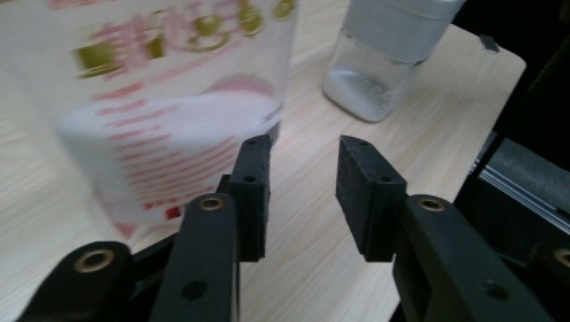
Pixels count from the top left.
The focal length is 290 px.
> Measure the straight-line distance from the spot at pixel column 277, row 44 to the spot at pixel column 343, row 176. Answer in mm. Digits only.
70
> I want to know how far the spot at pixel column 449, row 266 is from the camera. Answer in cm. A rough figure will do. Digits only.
5
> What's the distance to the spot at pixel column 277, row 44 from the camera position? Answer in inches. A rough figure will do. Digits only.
5
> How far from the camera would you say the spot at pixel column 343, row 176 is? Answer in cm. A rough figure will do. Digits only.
11
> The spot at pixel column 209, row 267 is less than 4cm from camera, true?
no
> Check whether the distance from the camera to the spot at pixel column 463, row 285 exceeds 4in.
no
